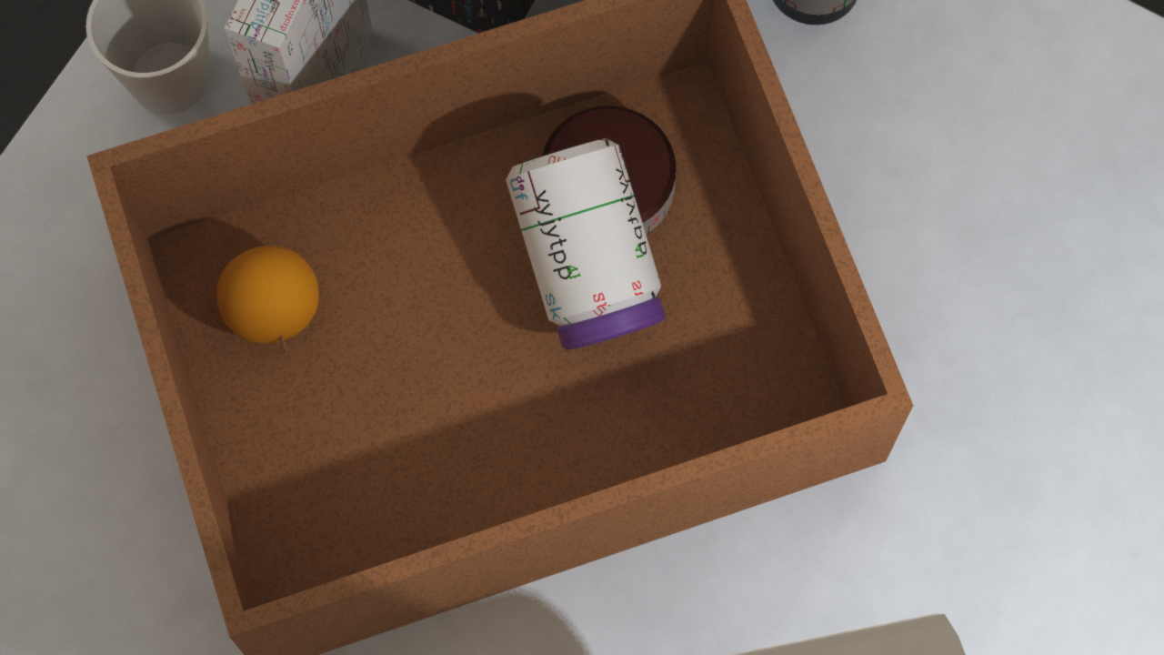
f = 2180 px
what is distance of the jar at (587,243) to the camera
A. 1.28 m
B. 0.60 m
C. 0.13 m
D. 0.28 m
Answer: A
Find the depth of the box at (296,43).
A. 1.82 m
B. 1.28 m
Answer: B
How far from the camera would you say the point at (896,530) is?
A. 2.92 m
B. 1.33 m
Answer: B
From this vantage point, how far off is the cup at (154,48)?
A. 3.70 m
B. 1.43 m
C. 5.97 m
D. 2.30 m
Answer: B
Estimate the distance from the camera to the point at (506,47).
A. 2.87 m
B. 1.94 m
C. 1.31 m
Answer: C
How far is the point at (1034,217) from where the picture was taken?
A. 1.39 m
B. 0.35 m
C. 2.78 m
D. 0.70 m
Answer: A
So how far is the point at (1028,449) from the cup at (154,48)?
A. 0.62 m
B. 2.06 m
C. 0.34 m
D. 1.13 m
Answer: A
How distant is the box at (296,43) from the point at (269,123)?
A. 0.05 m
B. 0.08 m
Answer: A
